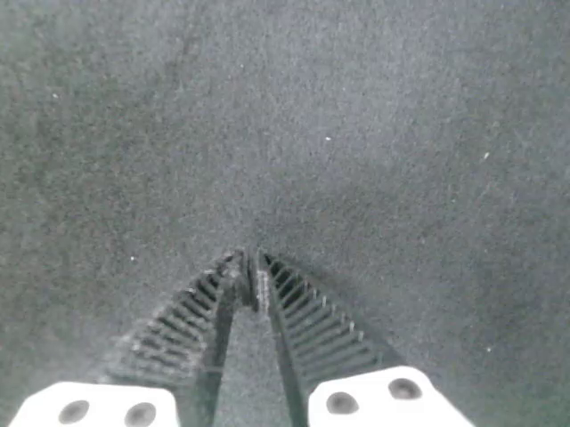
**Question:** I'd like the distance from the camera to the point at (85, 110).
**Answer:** Estimated at 11.8 cm.

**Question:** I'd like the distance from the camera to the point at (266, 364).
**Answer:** Estimated at 13.4 cm.

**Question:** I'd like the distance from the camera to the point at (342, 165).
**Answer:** Estimated at 12.3 cm.

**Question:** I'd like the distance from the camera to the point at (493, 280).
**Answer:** Estimated at 13.1 cm.

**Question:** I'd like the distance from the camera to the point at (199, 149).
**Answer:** Estimated at 12.1 cm.

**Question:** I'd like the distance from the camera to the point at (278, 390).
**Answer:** Estimated at 13.6 cm.

